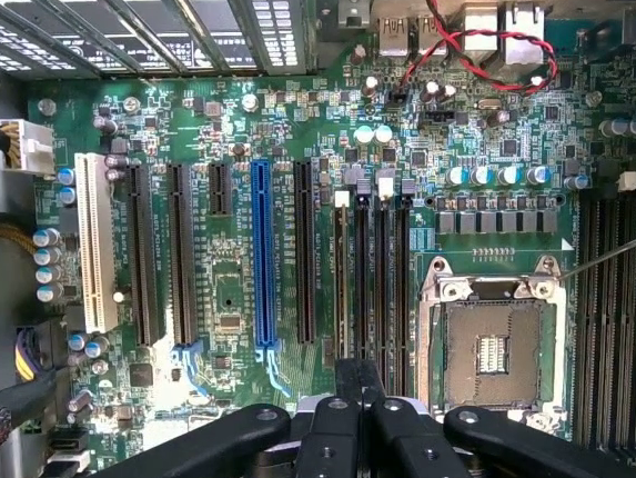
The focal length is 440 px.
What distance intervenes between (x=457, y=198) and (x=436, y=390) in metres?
0.100

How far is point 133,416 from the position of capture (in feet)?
0.747

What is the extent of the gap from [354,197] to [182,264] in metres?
0.091

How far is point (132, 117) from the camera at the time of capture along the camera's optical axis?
219mm

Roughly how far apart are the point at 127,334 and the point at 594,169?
0.835 feet

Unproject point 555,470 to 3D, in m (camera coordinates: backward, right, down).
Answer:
(-0.081, 0.046, 0.044)

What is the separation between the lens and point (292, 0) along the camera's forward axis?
5.53 inches

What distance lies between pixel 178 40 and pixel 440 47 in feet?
0.416

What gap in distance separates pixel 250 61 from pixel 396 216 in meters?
0.101

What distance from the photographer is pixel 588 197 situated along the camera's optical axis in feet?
0.711

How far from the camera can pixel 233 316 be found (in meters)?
0.225

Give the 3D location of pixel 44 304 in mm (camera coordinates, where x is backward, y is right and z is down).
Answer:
(-222, -140, 33)

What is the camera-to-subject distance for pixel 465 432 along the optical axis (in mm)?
97

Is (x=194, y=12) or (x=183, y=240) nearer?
(x=194, y=12)

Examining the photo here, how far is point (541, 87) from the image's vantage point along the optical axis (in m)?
0.207

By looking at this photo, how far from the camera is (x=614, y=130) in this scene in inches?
8.34

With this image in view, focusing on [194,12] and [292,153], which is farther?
[292,153]

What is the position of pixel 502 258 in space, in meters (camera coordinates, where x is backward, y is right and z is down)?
(-0.222, 0.094, 0.010)

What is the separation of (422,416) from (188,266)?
14.9cm

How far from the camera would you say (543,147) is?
0.219 m

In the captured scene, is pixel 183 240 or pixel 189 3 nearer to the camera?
pixel 189 3
